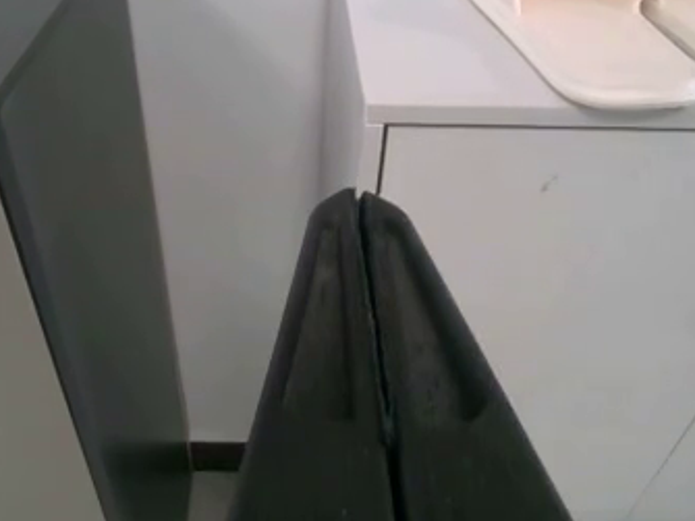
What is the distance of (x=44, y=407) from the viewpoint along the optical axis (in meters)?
0.470

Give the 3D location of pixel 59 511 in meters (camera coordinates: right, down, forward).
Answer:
(-0.244, 0.212, 0.559)

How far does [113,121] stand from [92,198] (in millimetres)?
87

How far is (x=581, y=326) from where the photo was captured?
0.464 m

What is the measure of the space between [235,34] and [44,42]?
23.1 cm

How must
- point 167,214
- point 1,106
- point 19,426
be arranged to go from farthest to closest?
point 167,214
point 19,426
point 1,106

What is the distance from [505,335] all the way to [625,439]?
178 mm

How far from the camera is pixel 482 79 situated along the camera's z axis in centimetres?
35.9

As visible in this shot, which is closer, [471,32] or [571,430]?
[471,32]

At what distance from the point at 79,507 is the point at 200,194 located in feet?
1.052

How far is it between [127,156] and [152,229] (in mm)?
121

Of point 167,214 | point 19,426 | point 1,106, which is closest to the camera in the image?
point 1,106

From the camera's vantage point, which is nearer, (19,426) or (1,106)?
(1,106)

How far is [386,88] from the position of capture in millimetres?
348

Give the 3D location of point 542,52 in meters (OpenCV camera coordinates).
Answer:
(0.101, -0.108, 0.355)

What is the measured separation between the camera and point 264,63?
0.608 metres

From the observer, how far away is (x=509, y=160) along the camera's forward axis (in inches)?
14.46

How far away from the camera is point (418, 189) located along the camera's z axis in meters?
0.375

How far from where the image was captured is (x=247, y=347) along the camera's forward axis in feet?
2.846

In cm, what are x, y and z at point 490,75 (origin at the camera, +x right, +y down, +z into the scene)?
(7.5, -9.8, 36.1)

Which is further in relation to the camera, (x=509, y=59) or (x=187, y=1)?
(x=187, y=1)

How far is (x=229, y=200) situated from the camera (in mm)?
711

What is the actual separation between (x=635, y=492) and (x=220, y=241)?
47.4 centimetres
